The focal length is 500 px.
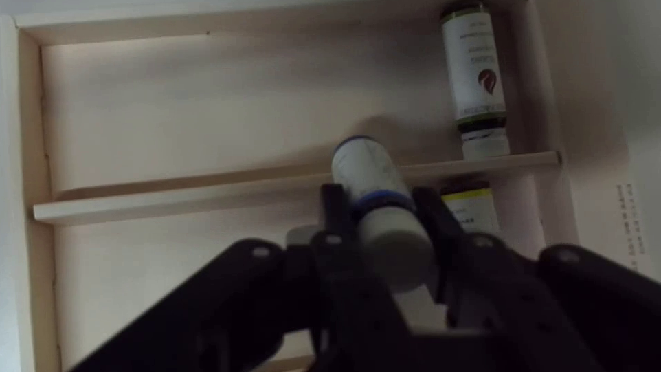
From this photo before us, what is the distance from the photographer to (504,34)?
0.267 metres

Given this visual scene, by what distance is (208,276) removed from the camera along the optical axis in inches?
4.29

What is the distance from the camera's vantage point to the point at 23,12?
23.1 centimetres

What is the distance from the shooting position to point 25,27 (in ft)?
0.701

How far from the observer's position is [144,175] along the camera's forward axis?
235mm

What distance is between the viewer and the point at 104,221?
229 mm

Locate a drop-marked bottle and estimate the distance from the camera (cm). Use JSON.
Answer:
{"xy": [475, 61], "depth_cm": 24.9}

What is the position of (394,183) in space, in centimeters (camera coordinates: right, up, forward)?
(2.1, 0.1, 16.7)

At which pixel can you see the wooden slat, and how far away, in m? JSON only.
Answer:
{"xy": [177, 199], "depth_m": 0.215}

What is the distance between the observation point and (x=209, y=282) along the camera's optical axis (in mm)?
107

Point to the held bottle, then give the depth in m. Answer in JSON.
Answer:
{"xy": [367, 167], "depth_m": 0.177}

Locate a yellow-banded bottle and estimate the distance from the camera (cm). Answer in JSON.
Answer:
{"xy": [475, 210], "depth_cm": 23.8}

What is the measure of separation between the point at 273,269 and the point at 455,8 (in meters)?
0.189

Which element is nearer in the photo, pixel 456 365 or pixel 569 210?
pixel 456 365

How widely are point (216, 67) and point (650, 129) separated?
0.239m

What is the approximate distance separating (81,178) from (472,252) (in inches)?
7.24

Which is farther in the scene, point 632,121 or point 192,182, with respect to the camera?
point 632,121

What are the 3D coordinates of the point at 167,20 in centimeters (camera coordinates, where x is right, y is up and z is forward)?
(-7.8, 7.9, 23.1)

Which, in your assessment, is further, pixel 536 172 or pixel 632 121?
pixel 632 121

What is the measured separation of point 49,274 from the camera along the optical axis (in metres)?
0.220

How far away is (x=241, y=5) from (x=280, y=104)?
51 millimetres
